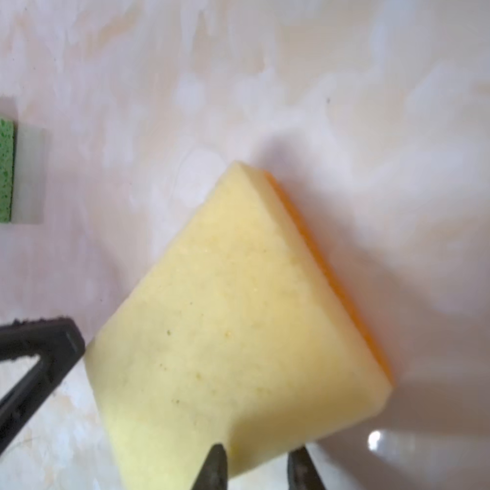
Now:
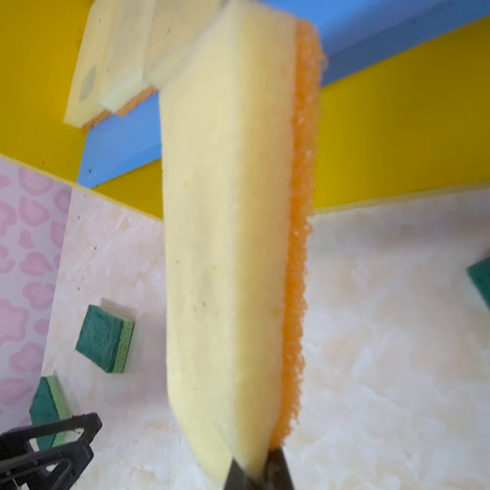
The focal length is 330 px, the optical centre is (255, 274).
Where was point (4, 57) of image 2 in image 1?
out of view
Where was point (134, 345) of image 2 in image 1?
[22, 171]
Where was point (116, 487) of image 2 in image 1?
hidden
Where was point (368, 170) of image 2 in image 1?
out of view
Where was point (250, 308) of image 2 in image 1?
moved
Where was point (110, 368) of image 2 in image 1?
out of view
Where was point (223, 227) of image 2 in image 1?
moved
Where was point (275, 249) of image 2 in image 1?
moved
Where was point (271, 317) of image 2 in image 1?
moved
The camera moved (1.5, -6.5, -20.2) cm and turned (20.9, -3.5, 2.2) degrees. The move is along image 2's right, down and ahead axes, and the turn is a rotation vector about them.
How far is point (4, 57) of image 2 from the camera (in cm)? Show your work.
In image 1: out of view, so can't triangulate
Estimated depth ≈ 26.4 cm
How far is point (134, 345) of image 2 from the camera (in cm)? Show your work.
In image 1: (22, 171)
Lens distortion: small, but non-square pixels can throw off triangulation
Estimated depth ≈ 45.1 cm
